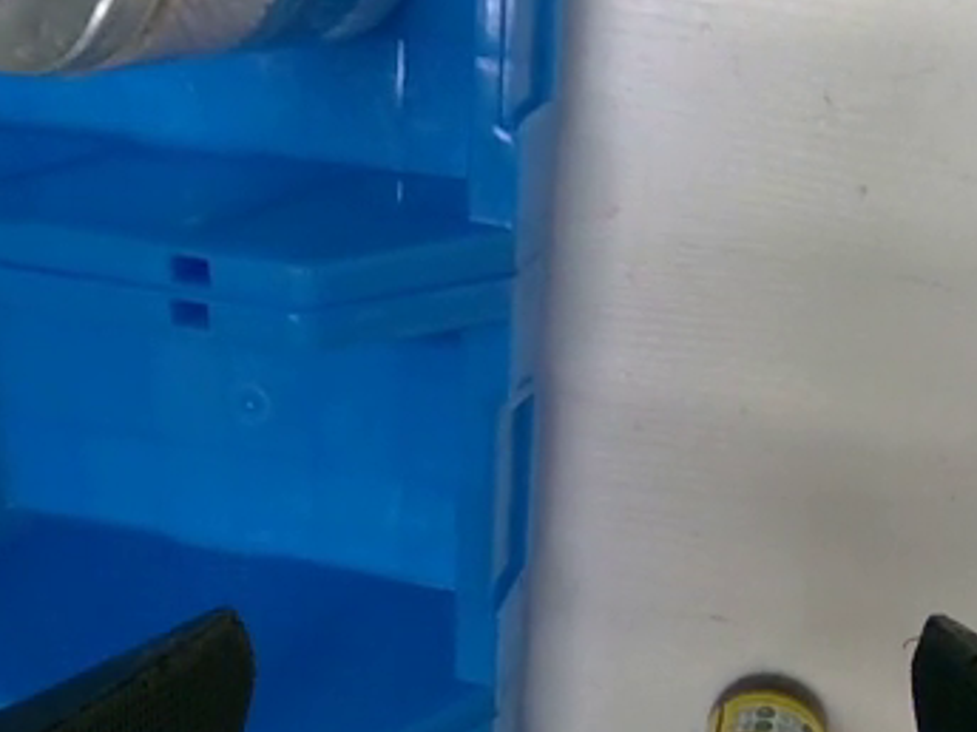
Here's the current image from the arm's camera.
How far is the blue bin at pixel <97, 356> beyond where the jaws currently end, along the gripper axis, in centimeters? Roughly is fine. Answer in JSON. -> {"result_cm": 22}
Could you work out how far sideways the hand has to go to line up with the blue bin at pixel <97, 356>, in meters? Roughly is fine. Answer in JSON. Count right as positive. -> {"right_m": -0.19}
